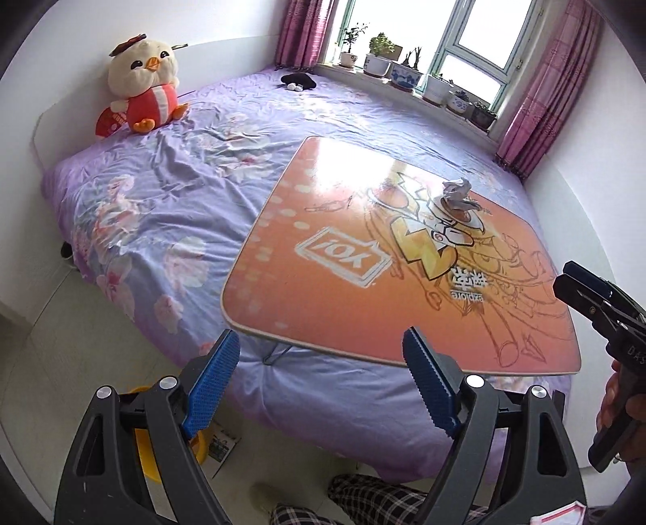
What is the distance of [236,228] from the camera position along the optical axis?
1.838 feet

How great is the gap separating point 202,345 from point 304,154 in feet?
1.219

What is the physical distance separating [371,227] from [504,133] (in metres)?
1.837

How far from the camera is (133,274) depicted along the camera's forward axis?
1.394 ft

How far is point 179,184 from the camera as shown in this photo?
0.607m

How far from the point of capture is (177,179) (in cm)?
62.1

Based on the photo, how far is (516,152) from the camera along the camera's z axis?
117.9cm

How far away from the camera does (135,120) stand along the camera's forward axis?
64.9 centimetres

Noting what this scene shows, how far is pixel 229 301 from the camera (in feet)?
0.640

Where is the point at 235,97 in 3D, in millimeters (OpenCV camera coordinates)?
(-473, -917, 1065)

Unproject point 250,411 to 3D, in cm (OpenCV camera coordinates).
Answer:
(-12.9, 26.3, 38.2)

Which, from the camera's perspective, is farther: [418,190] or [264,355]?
[264,355]

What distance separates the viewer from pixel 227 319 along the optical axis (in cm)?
18.6

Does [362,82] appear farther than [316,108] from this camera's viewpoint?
Yes

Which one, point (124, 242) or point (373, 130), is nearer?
point (124, 242)

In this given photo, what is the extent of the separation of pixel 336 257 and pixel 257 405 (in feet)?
1.031

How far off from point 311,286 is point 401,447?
1.195 ft

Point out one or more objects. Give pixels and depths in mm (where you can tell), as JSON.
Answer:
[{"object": "plush chick", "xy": [141, 93]}, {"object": "orange folding table", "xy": [363, 291], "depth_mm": 229}, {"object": "yellow trash bin", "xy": [142, 440], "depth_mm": 398}, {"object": "purple flowered bed", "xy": [161, 194], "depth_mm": 576}, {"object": "flat printed box", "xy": [220, 444], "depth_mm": 541}]
